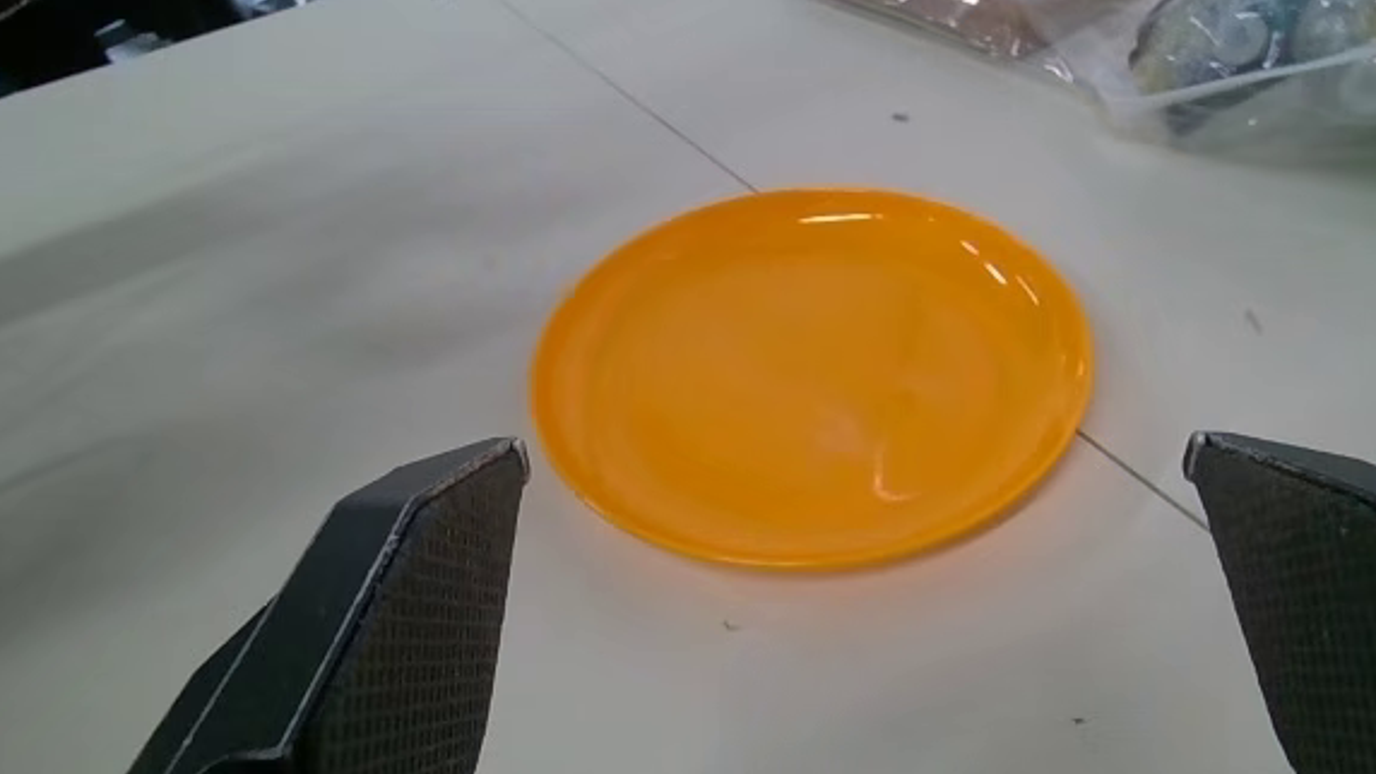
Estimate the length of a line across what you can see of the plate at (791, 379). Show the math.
True size: about 19.9 cm
Edge pixels: (532, 379), (1090, 379)
Size in pixels = 1090 - 532 = 558 px
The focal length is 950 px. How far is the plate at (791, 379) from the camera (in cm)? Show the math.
Depth = focal length * true size / size in pixels = 950 * 19.9 / 558 = 33.9 cm
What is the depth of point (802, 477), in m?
0.32
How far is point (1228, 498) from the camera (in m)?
0.09
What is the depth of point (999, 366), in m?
0.34
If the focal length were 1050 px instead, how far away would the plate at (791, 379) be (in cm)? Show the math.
Depth = focal length * true size / size in pixels = 1050 * 19.9 / 558 = 37.4 cm
